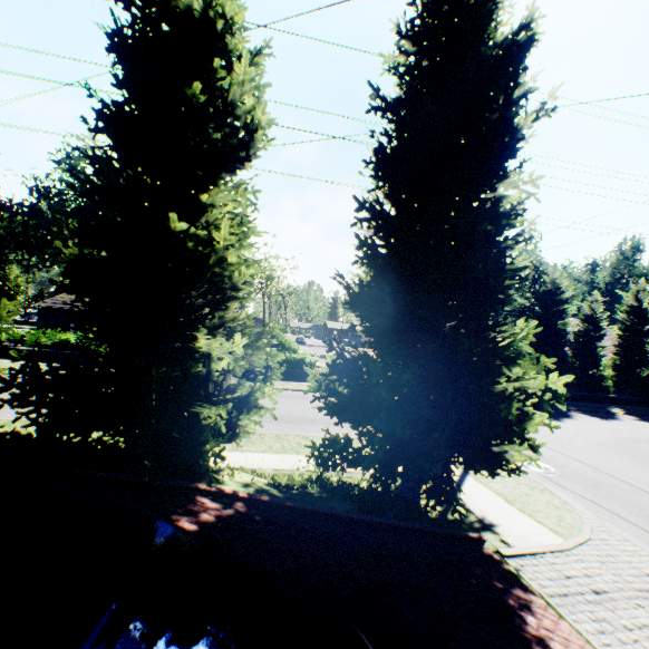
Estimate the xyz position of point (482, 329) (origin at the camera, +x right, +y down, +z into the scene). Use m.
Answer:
(3.15, 0.11, 7.18)

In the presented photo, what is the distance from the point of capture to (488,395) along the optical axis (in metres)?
6.75

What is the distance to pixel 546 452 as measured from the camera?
1376 cm

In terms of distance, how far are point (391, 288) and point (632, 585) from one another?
6.68 meters

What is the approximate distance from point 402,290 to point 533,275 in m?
32.5

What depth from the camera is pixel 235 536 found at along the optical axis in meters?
5.09

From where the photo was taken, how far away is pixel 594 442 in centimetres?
1619

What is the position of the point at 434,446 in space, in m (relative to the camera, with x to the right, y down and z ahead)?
(2.03, 2.27, 6.60)

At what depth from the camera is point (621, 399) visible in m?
29.6

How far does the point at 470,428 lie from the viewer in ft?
21.1

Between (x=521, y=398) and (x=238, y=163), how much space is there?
24.3ft

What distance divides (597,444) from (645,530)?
29.3 ft

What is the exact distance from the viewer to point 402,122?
26.1ft

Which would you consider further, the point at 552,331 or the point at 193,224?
the point at 552,331

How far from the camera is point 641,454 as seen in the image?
48.9 ft

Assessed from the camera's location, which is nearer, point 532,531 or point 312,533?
point 312,533

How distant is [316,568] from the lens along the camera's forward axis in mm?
4858

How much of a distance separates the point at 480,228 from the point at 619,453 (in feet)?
45.9

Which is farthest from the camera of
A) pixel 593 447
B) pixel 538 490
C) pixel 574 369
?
pixel 574 369

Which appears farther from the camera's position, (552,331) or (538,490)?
(552,331)

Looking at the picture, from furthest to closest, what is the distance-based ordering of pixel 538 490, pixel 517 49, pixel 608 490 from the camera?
pixel 608 490, pixel 538 490, pixel 517 49

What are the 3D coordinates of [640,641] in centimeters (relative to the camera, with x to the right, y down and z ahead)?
(435, 437, 490)

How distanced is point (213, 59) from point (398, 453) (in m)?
8.12
